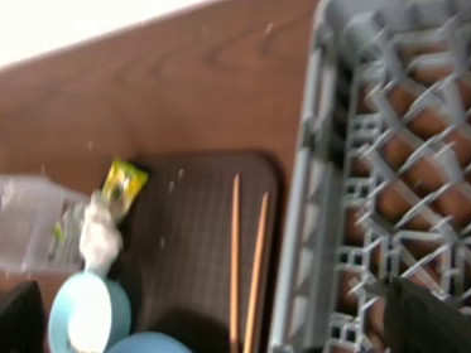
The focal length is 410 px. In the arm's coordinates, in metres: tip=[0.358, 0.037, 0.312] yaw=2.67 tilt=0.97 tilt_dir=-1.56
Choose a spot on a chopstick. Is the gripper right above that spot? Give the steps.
Chopstick: pixel (265, 198)
Where the gripper would land: (435, 329)
Offset right in the picture: about -0.147 m
Offset up in the picture: about 0.137 m
Picture right, in the arm's axes = (cos(yaw), sin(yaw)) = (cos(2.67), sin(2.67)) = (-0.891, 0.454)
Picture up, in the arm's axes = (-sin(yaw), cos(yaw)) = (-0.454, -0.891)
Move = offset right * picture right + offset up * picture up = -0.147 * (-0.891, 0.454) + 0.137 * (-0.454, -0.891) = (0.069, -0.189) m
New position = tip + move = (0.358, 0.037) + (0.069, -0.189) = (0.427, -0.152) m
Length of the move = sqrt(0.069^2 + (-0.189)^2) = 0.201 m
Lined up (within 0.02 m)? 0.201 >= 0.02, so no
